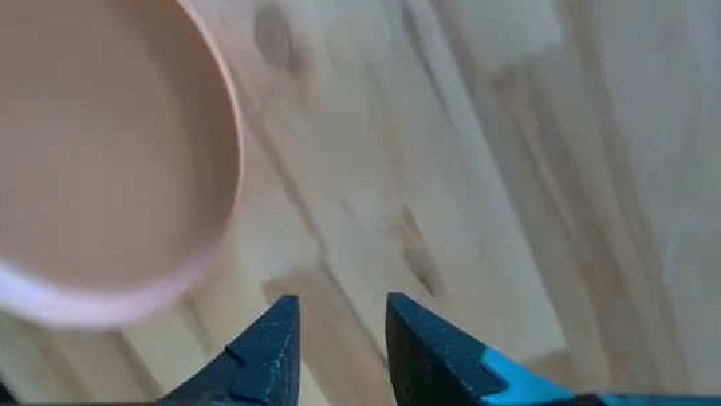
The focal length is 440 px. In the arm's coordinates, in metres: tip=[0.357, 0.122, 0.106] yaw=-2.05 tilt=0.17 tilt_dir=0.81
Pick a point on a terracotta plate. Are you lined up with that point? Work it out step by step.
Terracotta plate: at (55, 137)
Where the gripper would land: (361, 207)
Offset right in the picture ≈ -0.154 m
Offset up in the picture ≈ 0.032 m
Picture right, in the arm's axes = (cos(yaw), sin(yaw)) = (cos(-2.05), sin(-2.05)) = (-0.461, -0.887)
Picture up, in the arm's axes = (-sin(yaw), cos(yaw)) = (0.887, -0.461)
Move = offset right × picture right + offset up × picture up = -0.154 × (-0.461, -0.887) + 0.032 × (0.887, -0.461) = (0.099, 0.122) m
Goal = tip + move = (0.357, 0.122) + (0.099, 0.122) = (0.456, 0.244) m
Length of the move = √(0.099² + 0.122²) = 0.157 m
Lined up (within 0.02 m)? 0.157 ≥ 0.02, so no
